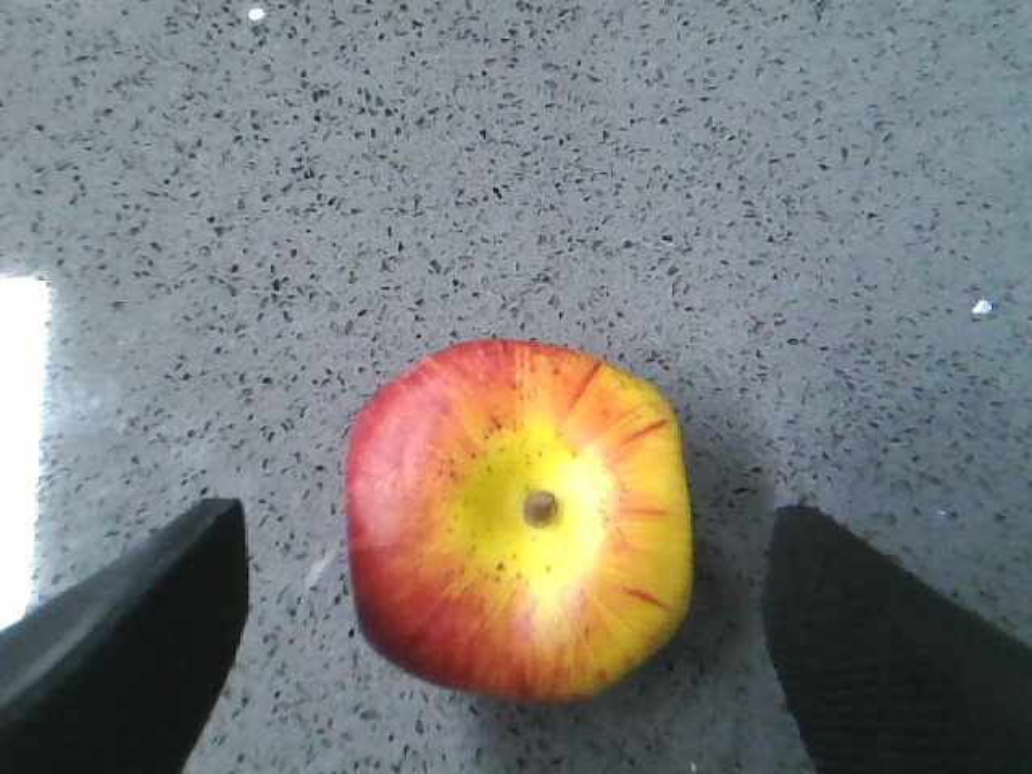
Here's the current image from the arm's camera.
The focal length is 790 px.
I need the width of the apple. ~59mm
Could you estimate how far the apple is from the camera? ~138mm
